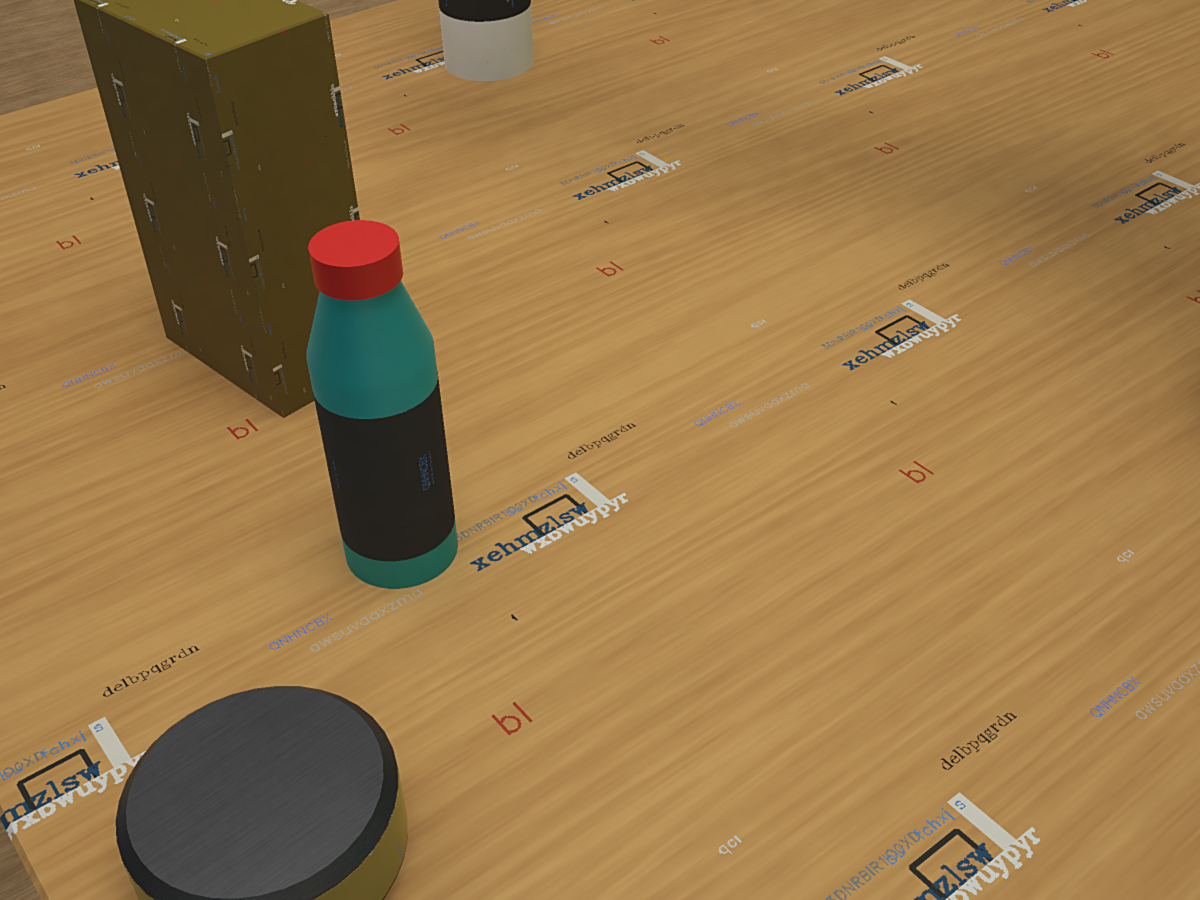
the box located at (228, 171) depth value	52.2 cm.
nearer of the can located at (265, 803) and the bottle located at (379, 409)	The can.
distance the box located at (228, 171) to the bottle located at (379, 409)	13.2 cm.
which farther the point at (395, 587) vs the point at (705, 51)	The point at (705, 51).
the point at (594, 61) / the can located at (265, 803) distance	62.3 cm.
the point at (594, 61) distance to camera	89.4 cm.
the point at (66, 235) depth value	73.0 cm.
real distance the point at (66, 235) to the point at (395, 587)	34.7 cm.
